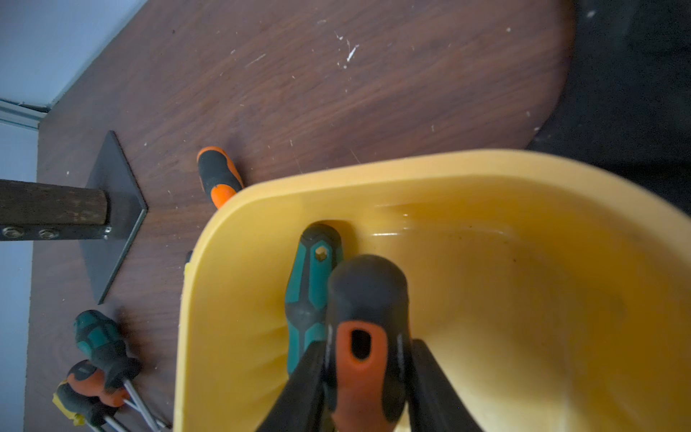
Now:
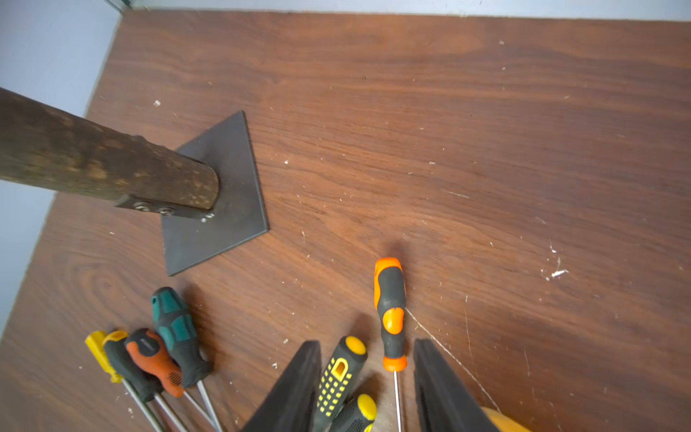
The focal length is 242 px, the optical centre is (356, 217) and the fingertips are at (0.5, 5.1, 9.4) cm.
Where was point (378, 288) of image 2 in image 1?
[199, 175]
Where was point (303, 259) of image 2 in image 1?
[174, 213]
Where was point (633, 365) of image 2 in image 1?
[448, 81]
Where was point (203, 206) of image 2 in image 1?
[95, 222]
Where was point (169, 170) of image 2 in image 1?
[31, 193]
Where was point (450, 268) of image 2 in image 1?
[271, 127]
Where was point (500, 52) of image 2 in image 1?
out of view
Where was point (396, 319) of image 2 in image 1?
[222, 194]
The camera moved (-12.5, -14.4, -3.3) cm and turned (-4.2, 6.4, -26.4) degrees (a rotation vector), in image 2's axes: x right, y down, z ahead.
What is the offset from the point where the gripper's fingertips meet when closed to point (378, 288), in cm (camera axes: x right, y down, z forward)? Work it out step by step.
Match in image 1: (199, 175)
Lens distortion: small
Corrected for the turn = (199, 175) rotated by (4.2, -6.4, 26.4) degrees = (198, 73)
Shift in y = 73 − 288 = -215 px
Pixels from centre = 73 − 217 = -144 px
Depth = (focal length × move down − pixels from centre × move ahead) / shift = (242 × (-14.4) − (-144) × (-3.3)) / (-215) = (-3484.8 − 475.2) / (-215) = -3960 / (-215) = 18.4 cm
Right of the camera ≈ 1.7 cm
Down from the camera ≈ 5.0 cm
Offset = (right, down, depth) − fingertips = (1.7, 5.0, 18.4) − (0.5, 5.1, 9.4) = (1.2, -0.1, 9.0) cm
Would closing now pinch that exact spot? no
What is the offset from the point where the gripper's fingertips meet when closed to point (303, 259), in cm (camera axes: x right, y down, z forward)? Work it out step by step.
Match in image 1: (174, 213)
Lens distortion: small
Corrected for the turn = (174, 213) rotated by (4.2, -6.4, 26.4) degrees = (153, 98)
Shift in y = 98 − 259 = -161 px
Pixels from centre = 98 − 217 = -119 px
Depth = (focal length × move down − pixels from centre × move ahead) / shift = (242 × (-14.4) − (-119) × (-3.3)) / (-161) = (-3484.8 − 392.7) / (-161) = -3877.5 / (-161) = 24.1 cm
Right of the camera ≈ -5.3 cm
Down from the camera ≈ 3.9 cm
Offset = (right, down, depth) − fingertips = (-5.3, 3.9, 24.1) − (0.5, 5.1, 9.4) = (-5.8, -1.2, 14.7) cm
Would closing now pinch that exact spot? no
